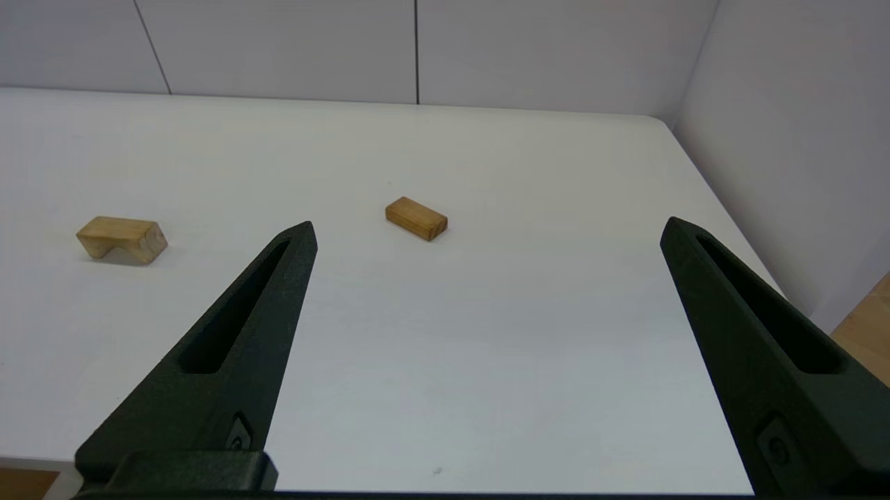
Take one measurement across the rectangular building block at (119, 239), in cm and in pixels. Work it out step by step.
Physical span ~ 7.7 cm
Edges: (76, 235), (167, 244)
Apparent span = sqrt((167 - 76)**2 + (244 - 235)**2) = 91 px
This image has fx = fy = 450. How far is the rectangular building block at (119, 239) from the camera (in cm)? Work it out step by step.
Depth = focal length * physical span / apparent span = 450 * 7.7 / 91 = 38.1 cm
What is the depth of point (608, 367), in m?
0.334
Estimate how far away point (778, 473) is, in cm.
7.6
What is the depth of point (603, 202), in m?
0.498
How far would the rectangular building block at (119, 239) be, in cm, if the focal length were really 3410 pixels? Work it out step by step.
Depth = focal length * physical span / apparent span = 3410 * 7.7 / 91 = 288.5 cm
